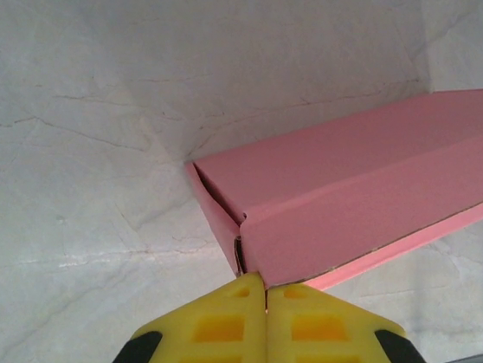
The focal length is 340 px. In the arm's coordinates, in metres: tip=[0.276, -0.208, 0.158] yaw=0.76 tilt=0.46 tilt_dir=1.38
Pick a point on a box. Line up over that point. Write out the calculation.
Box: at (382, 182)
Where the gripper would land: (185, 181)
Gap right in the picture ~ 0.061 m
Gap up in the picture ~ 0.019 m
Picture right, in the arm's axes = (cos(yaw), sin(yaw)) = (cos(0.76), sin(0.76)) = (0.725, 0.689)
Picture up, in the arm's axes = (-sin(yaw), cos(yaw)) = (-0.689, 0.725)
Move = gap right * picture right + gap up * picture up = 0.061 * (0.725, 0.689) + 0.019 * (-0.689, 0.725) = (0.031, 0.056) m
New position = tip + move = (0.276, -0.208) + (0.031, 0.056) = (0.307, -0.152) m
Distance to move = sqrt(0.031**2 + 0.056**2) = 0.064 m
Already lined up (within 0.02 m)? 0.064 >= 0.02, so no
